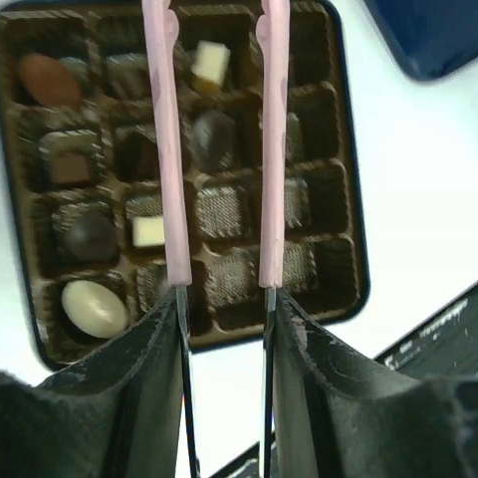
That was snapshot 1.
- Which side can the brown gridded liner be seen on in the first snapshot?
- Left
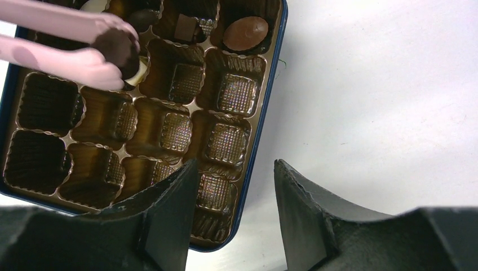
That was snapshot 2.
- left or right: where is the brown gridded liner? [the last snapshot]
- Left
